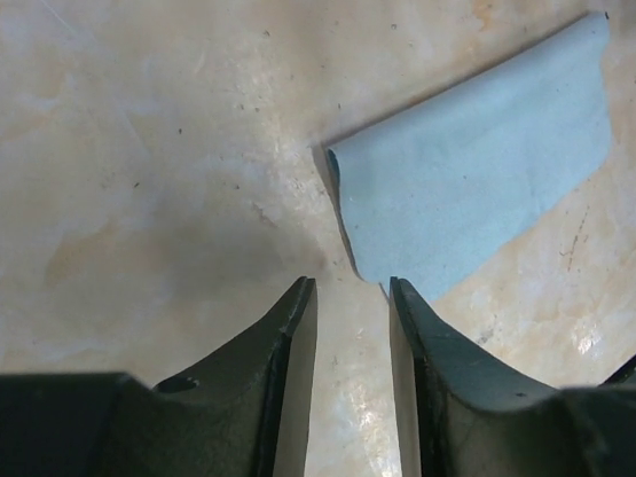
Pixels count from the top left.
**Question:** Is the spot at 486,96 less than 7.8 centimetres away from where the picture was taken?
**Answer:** No.

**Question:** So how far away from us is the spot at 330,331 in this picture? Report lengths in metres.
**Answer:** Around 0.173 metres.

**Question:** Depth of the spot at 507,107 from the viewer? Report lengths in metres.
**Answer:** Around 0.184 metres.

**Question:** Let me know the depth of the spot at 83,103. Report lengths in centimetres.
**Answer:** Around 12.4 centimetres.

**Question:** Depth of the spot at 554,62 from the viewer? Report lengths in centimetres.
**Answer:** Around 19.2 centimetres.

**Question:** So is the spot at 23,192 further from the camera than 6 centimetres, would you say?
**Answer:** Yes.

